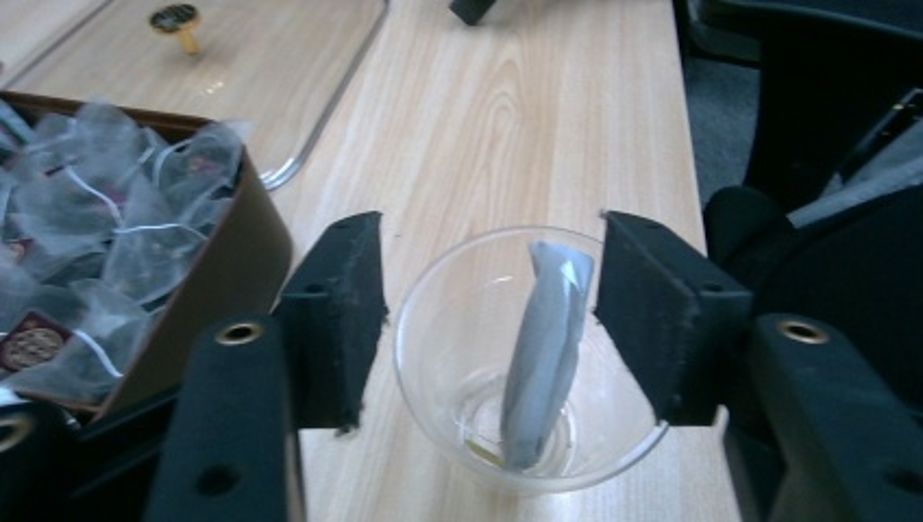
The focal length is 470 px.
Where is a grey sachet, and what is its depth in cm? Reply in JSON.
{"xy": [545, 349], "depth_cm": 11.6}
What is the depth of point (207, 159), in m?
0.203
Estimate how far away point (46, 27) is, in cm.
38.2
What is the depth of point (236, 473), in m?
0.050
